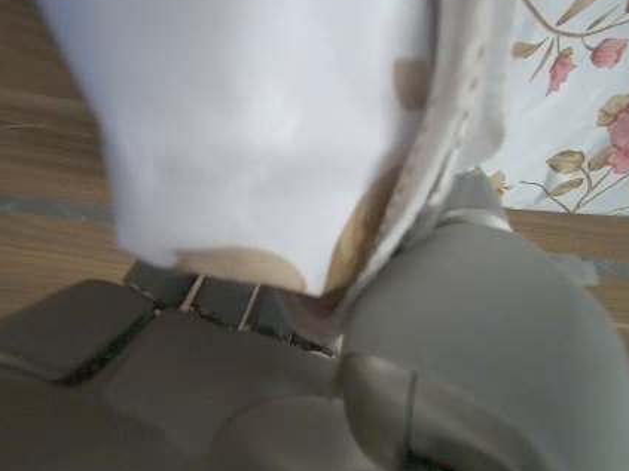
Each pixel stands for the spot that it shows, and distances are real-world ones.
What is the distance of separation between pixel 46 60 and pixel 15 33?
0.053 feet

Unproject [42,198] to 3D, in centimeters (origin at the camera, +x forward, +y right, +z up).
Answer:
(24.4, -21.4, 2.7)

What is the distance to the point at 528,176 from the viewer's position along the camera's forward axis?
0.240 meters

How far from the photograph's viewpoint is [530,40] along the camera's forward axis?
7.07 inches

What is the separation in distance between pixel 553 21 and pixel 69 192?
0.318 metres

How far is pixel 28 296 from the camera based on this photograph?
0.323 m

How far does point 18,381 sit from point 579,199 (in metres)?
0.323

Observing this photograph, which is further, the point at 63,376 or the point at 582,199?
the point at 582,199

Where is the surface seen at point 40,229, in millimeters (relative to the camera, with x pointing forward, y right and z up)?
(265, -234, 5)

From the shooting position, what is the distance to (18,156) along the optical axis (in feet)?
0.722

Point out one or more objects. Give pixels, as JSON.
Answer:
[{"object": "cloth", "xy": [253, 112]}]

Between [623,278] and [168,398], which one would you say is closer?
[168,398]

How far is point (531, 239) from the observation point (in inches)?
12.64

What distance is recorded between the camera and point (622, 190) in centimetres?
25.4

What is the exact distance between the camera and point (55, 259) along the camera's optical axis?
0.290 m

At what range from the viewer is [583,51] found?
0.186 metres

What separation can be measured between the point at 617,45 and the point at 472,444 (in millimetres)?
221

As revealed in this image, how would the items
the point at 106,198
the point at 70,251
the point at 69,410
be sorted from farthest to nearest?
the point at 70,251, the point at 106,198, the point at 69,410
